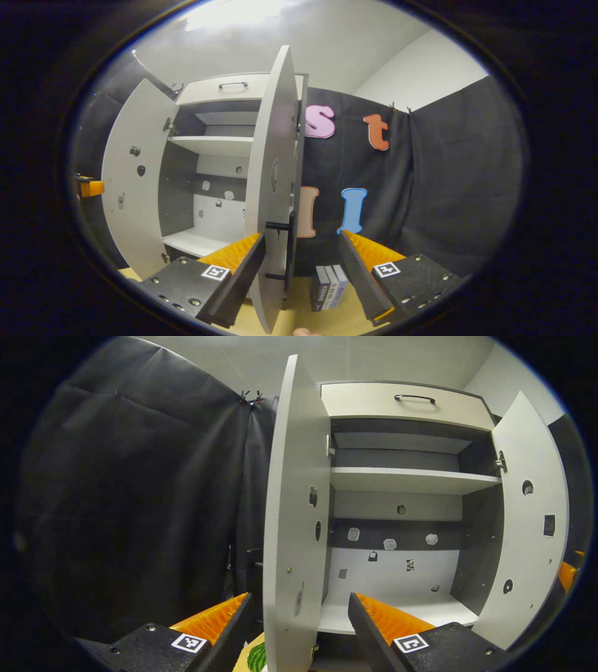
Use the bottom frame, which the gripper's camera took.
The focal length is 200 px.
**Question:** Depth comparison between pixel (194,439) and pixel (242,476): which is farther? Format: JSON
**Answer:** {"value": "pixel (242,476)"}

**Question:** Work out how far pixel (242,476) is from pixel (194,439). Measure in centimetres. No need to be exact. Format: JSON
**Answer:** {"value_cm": 27}

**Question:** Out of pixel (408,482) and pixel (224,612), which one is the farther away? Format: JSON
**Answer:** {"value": "pixel (408,482)"}

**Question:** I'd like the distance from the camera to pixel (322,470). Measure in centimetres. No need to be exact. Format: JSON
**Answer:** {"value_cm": 34}

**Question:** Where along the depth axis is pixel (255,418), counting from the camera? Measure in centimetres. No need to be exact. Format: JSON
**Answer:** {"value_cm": 79}

